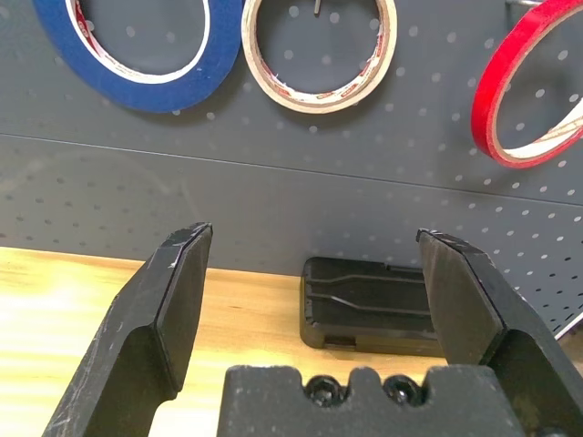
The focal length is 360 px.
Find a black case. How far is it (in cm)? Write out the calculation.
Location: (363, 307)
Edges: (369, 351), (376, 263)
Apparent span = √((376 − 369)² + (351 − 263)²) = 88 px
Actual span ≈ 8.2 cm
Distance from the camera = focal length × actual span / apparent span = 360 × 8.2 / 88 = 33.5 cm
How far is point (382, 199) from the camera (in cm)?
30.2
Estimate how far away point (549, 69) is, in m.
0.233
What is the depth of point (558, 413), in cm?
6.4
